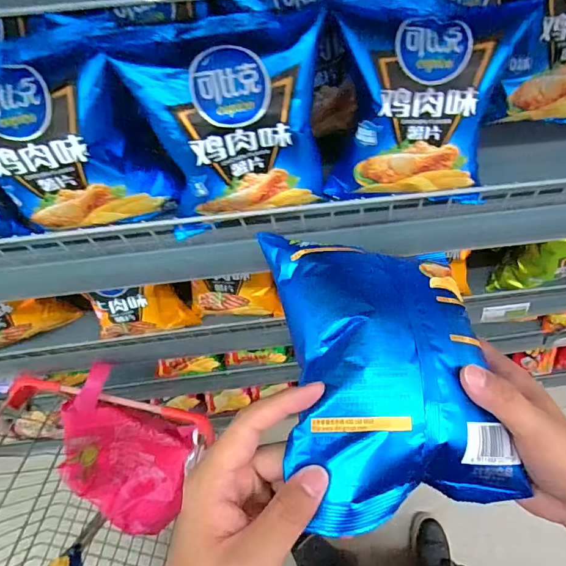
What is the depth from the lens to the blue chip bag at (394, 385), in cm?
26.8
